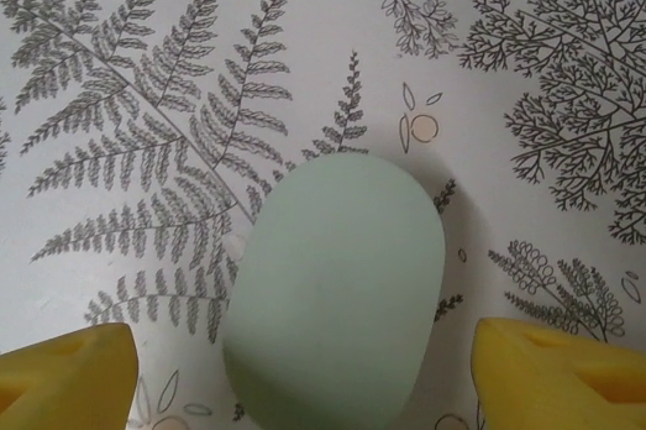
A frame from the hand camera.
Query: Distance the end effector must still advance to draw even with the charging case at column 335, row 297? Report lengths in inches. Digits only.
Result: 0.2
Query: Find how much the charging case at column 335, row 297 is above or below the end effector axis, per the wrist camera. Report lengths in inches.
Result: 0.3 up
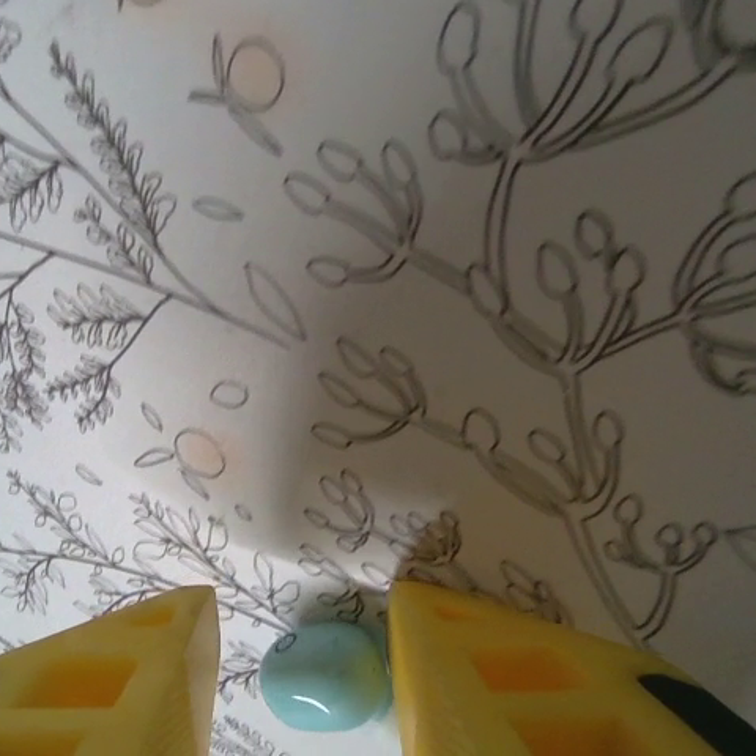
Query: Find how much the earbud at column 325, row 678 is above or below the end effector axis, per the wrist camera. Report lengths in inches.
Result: 0.4 down
